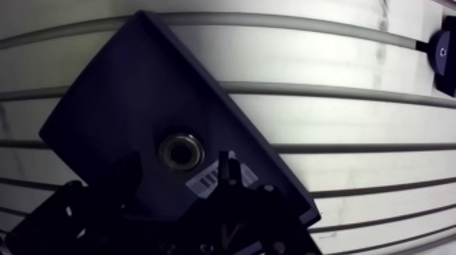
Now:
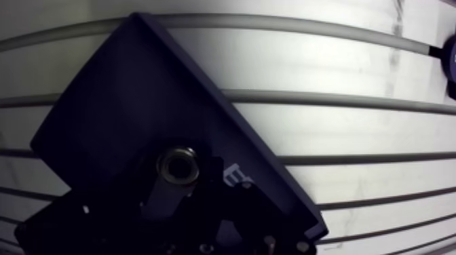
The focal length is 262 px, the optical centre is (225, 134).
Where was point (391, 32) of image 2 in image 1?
[377, 27]
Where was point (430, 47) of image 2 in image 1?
[417, 42]
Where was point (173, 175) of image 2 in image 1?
[175, 161]
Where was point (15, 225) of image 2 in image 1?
[20, 217]
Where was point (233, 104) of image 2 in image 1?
[230, 95]
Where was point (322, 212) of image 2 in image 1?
[316, 200]
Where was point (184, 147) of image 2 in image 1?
[185, 134]
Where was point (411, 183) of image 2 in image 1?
[402, 173]
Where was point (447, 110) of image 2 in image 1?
[435, 102]
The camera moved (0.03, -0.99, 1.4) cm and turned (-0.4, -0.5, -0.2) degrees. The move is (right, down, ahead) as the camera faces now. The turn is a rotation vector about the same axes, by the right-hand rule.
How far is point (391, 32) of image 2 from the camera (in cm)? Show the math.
Same point in image 1: (377, 27)
Lens distortion: too large to triangulate
Estimated depth ≈ 15.2 cm
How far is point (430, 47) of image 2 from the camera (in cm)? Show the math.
Same point in image 1: (417, 42)
Lens distortion: too large to triangulate
Estimated depth ≈ 16.0 cm
